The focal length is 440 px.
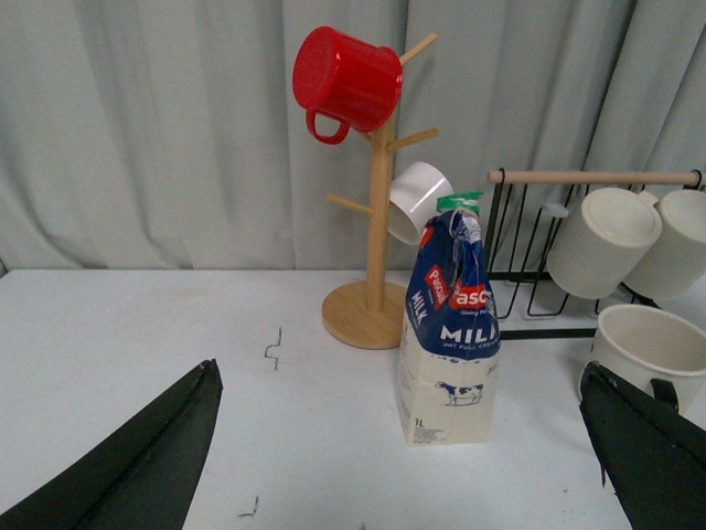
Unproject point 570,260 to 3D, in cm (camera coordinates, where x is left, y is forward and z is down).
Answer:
(-22.8, 45.9, -1.2)

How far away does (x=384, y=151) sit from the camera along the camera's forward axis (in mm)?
425

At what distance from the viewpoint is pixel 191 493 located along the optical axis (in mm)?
87

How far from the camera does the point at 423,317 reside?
0.341 metres

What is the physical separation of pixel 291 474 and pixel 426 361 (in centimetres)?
14.6

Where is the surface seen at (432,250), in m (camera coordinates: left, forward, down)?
(-0.063, 0.349, -0.017)

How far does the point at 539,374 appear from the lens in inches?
18.17

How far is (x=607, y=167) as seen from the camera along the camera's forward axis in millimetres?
542

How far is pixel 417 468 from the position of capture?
366mm

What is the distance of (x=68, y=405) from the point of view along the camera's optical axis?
0.415 metres

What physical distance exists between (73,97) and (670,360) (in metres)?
0.655

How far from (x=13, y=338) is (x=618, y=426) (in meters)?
0.599

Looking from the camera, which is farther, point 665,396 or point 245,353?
point 245,353

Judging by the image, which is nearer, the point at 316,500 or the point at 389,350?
the point at 316,500

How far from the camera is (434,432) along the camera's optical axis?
37.5 centimetres

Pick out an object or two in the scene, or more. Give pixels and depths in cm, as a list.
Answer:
- cup (651, 348): 42.4 cm
- milk (451, 320): 30.9 cm

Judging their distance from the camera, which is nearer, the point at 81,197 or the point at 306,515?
the point at 306,515

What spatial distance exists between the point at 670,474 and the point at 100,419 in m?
0.448
